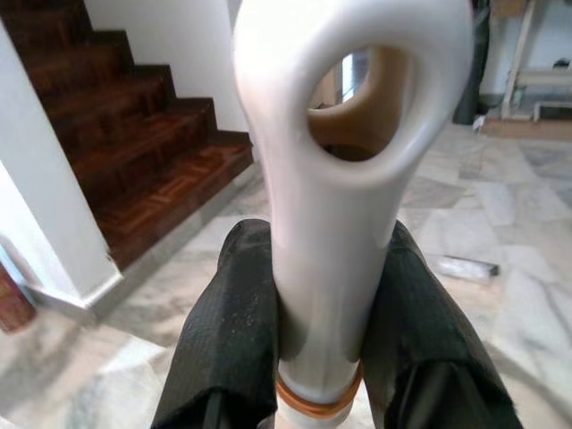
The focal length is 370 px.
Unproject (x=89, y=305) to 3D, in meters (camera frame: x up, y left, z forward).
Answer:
(-0.273, 0.587, 1.063)

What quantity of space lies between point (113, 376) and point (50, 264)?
1.170 feet

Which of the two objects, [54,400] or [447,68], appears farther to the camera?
[54,400]

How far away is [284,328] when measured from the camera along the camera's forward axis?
0.233 feet

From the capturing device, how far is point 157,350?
0.999 m

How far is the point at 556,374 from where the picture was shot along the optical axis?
33.05 inches

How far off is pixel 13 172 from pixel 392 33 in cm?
104.2

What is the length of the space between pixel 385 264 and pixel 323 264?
2.3 centimetres

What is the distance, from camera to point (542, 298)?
1006mm

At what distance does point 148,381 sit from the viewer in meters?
0.925

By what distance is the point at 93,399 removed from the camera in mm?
902

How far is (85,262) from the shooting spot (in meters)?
1.044

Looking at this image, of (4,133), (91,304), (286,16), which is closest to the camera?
(286,16)

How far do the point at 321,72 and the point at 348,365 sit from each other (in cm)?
6.3

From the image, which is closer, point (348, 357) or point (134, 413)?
point (348, 357)

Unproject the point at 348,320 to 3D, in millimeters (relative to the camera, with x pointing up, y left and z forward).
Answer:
(-21, -11, 70)

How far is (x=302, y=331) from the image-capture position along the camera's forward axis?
0.233ft

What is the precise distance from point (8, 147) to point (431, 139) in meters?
1.036

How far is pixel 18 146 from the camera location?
0.856 metres

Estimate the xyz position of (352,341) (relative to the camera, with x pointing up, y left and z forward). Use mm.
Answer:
(-27, -13, 76)

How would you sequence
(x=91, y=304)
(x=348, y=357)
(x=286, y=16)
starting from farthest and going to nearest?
(x=91, y=304) > (x=348, y=357) > (x=286, y=16)

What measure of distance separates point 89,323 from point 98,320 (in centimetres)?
2.8

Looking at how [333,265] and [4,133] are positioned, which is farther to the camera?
[4,133]
